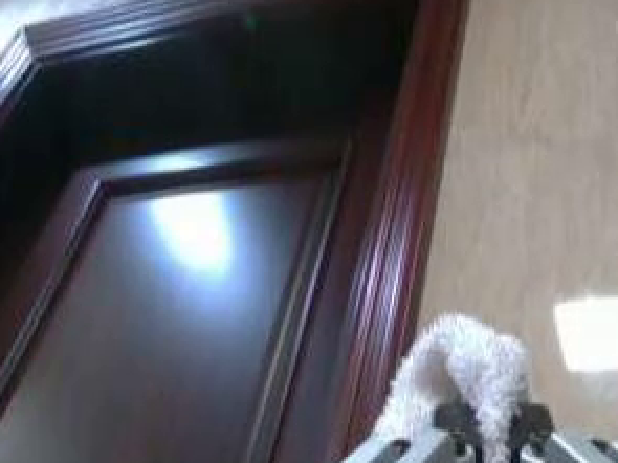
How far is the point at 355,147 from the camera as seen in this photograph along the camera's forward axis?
96.0 cm

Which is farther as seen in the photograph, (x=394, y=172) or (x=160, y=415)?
(x=160, y=415)

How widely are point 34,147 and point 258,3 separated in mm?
441

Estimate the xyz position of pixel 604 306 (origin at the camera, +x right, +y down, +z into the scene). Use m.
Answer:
(0.246, 0.048, 0.538)

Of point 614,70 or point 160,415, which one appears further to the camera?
point 160,415

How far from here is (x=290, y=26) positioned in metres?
1.020

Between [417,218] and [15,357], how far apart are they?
62.0 centimetres

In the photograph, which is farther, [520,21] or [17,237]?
[17,237]

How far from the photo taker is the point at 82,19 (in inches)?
49.07

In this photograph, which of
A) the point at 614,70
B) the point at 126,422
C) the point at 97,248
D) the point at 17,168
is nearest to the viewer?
the point at 614,70

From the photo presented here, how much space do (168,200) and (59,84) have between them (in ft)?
0.943

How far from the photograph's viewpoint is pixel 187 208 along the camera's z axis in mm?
1055

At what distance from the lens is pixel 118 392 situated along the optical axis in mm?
898

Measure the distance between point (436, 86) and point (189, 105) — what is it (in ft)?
1.647

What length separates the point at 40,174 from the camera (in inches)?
48.46

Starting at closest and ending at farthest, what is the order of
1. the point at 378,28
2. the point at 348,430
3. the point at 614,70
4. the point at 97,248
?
the point at 348,430 < the point at 614,70 < the point at 378,28 < the point at 97,248

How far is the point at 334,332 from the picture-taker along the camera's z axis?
2.605ft

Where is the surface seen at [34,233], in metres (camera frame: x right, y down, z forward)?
(-0.418, 0.001, 1.177)

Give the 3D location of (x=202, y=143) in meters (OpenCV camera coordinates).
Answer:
(-0.162, -0.105, 1.130)

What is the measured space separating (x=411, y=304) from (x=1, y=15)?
1.163 m

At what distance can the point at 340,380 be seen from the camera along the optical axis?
604 mm

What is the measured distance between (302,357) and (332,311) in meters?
0.054

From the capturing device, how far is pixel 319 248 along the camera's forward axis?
2.904ft
